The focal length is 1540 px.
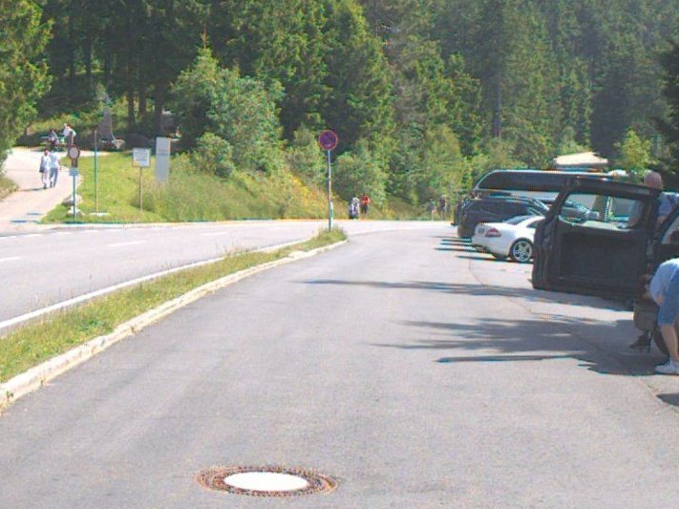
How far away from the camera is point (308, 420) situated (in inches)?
405

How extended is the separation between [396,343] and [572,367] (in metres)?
2.23

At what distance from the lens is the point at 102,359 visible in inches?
519

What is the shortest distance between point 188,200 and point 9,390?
64.4m

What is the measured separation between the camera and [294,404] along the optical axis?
10.9 meters

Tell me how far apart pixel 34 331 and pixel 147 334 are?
1755 mm

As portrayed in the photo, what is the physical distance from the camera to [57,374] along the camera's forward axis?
39.5 ft

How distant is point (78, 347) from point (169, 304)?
499 centimetres

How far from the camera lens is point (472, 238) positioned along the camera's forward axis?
44265 mm

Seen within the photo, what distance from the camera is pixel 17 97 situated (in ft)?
189

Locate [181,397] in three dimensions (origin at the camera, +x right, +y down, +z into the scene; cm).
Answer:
(-113, 98, 1105)

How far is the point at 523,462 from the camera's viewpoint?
8985 millimetres

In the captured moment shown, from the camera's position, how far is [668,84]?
57.4m

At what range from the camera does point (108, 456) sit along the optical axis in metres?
8.71

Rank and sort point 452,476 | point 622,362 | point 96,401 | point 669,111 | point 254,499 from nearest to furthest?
point 254,499 < point 452,476 < point 96,401 < point 622,362 < point 669,111

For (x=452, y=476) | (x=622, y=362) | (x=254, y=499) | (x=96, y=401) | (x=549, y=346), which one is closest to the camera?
(x=254, y=499)

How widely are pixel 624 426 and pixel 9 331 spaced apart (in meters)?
5.84

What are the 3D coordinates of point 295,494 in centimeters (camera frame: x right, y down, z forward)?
(-23, 118, 804)

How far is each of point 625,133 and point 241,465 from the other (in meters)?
57.1

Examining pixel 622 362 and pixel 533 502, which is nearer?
pixel 533 502

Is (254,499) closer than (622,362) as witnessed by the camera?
Yes

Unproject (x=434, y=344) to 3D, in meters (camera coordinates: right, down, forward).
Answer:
(0.92, 0.84, 15.41)
